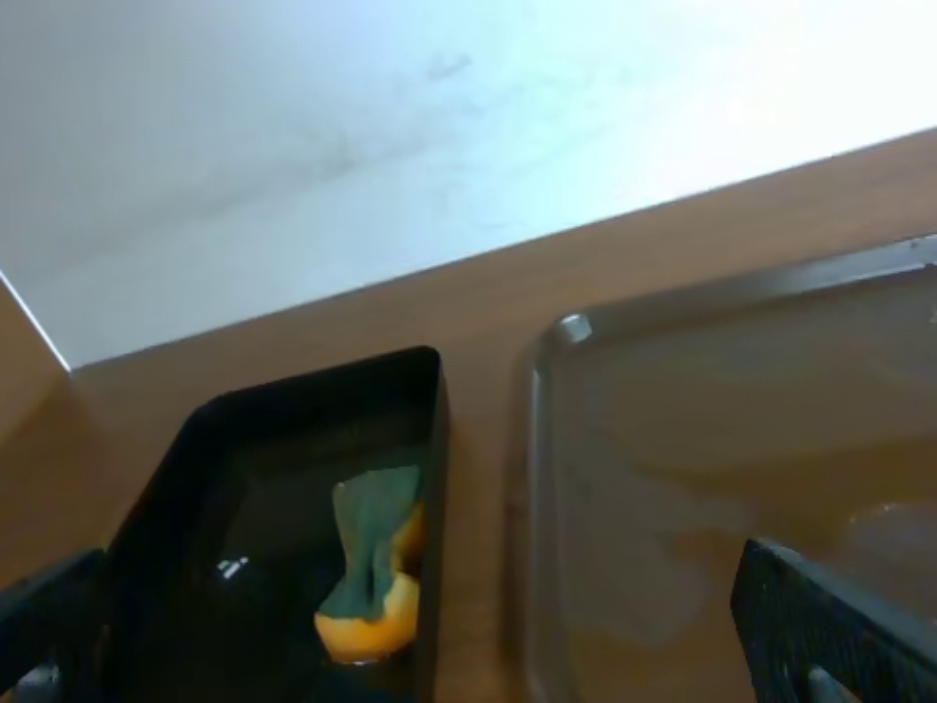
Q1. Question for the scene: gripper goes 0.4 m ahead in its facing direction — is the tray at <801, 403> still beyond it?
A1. nope

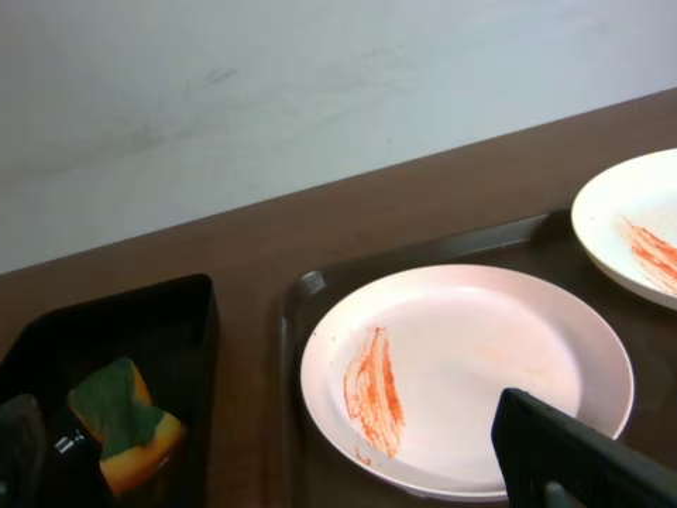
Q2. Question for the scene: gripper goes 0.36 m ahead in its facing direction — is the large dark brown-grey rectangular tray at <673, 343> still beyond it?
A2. nope

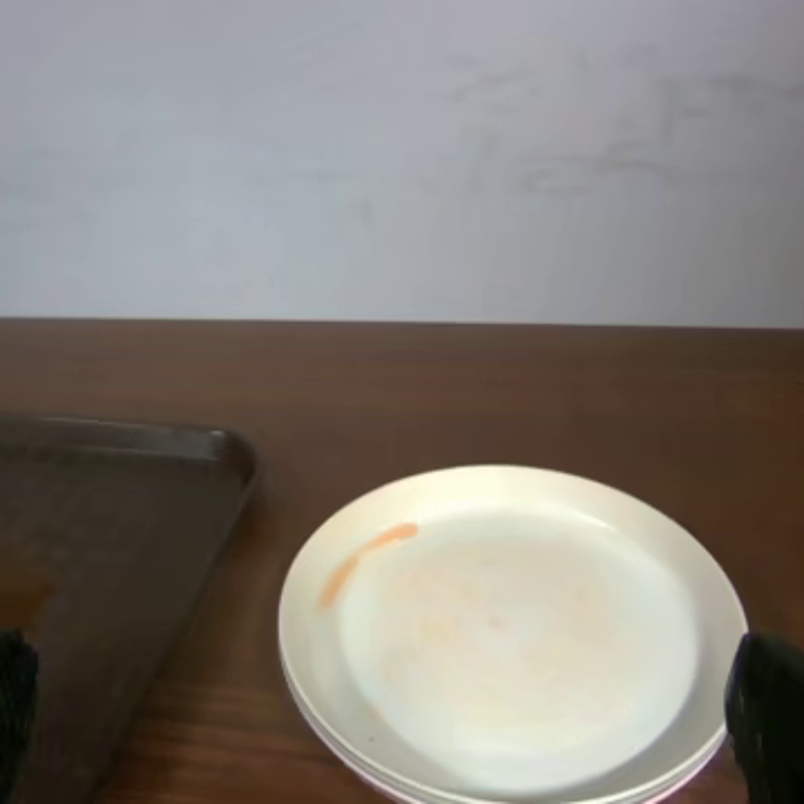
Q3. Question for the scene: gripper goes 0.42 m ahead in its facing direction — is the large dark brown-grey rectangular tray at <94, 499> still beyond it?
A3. nope

